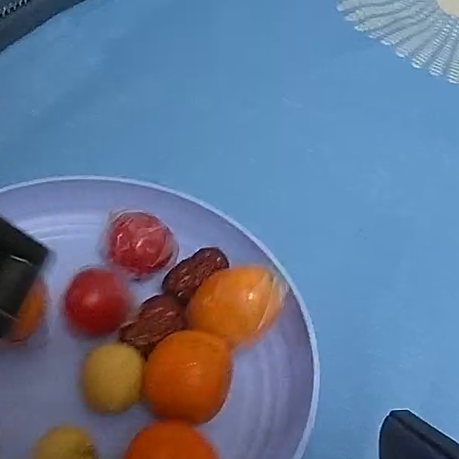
> Jaw opening for the red tomato at pixel (98,304)? No need to be exact. Use a full sentence.
The red tomato at pixel (98,304) is approximately 28 mm in width.
> Checking: how far is the large orange at pixel (186,375) from my camera right now? No need to be exact. Use a full sentence.
From the viewpoint of this photo, the large orange at pixel (186,375) is 227 mm away.
